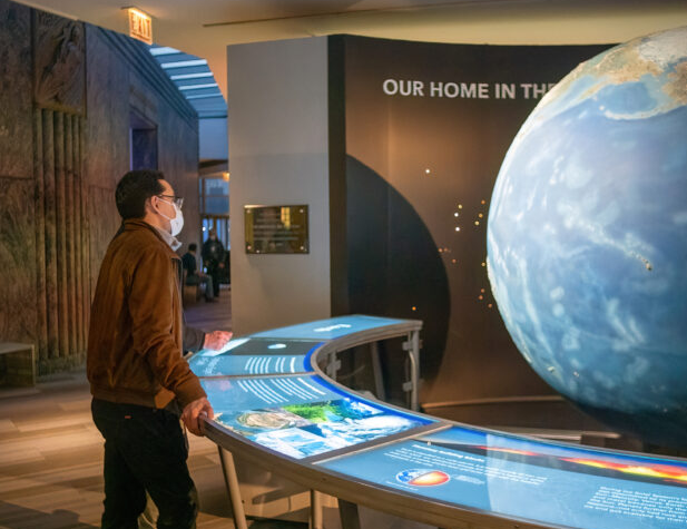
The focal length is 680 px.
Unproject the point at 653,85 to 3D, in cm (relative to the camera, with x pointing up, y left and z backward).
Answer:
(61, -106, -234)

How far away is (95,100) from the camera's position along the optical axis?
8.43 meters

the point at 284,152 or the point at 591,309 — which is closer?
the point at 591,309

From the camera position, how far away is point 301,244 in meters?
5.83

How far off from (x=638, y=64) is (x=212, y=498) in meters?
3.17

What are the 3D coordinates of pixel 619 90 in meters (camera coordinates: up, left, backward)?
(0.62, -0.98, -2.43)

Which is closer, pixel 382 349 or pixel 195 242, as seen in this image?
pixel 382 349

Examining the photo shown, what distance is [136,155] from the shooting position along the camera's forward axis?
13691 millimetres

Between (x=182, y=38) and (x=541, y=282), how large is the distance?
5.41 m

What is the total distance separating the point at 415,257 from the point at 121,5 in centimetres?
327

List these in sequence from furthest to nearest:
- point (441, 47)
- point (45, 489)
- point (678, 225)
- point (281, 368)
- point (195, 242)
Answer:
point (195, 242) → point (441, 47) → point (45, 489) → point (281, 368) → point (678, 225)

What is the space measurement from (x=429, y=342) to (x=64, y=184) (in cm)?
452

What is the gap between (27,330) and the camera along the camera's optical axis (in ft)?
23.9

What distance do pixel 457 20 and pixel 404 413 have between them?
16.2 ft

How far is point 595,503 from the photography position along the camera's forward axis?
5.29 ft

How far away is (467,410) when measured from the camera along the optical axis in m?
5.87

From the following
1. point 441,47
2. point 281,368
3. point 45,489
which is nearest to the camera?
point 281,368

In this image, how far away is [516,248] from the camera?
2.70 metres

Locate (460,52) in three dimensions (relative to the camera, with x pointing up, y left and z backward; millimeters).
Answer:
(1819, -1005, -5874)

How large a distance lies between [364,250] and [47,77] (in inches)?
163

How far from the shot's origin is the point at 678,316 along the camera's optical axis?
7.23 ft

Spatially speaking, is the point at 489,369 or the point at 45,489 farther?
the point at 489,369

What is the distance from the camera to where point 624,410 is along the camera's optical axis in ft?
8.30
